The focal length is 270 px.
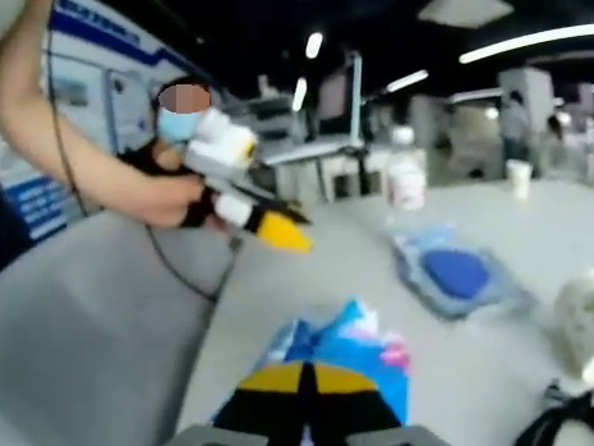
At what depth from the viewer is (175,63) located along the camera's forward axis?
282.3 cm

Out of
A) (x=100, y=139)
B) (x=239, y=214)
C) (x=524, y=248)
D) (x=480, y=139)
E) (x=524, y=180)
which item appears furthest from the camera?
(x=480, y=139)

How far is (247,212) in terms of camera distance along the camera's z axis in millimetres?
261

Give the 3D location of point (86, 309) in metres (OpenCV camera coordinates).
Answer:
(-0.196, 0.075, 0.185)

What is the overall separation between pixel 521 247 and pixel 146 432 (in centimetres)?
52.3

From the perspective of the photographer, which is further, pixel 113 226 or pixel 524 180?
pixel 524 180

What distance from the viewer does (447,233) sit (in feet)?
1.19

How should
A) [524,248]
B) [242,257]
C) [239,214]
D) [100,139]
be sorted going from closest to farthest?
[239,214] < [524,248] < [242,257] < [100,139]

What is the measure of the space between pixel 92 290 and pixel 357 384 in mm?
250

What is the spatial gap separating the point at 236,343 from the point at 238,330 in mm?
21

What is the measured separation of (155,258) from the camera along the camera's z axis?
1.003 feet

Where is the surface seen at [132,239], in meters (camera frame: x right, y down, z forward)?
(-0.199, 0.017, 0.284)

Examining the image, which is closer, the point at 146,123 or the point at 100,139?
the point at 100,139

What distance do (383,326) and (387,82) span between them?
16.597ft

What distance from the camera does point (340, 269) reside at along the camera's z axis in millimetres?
364

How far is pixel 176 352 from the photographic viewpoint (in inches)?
9.70

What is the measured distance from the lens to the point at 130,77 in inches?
72.71

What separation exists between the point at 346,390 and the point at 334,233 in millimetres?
424

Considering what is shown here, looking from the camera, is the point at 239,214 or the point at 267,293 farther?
the point at 267,293

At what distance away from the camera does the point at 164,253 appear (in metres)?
0.33

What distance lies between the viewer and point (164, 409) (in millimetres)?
179

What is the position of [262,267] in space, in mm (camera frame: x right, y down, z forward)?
(-53, 68, 407)

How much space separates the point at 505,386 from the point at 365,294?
18.6 centimetres
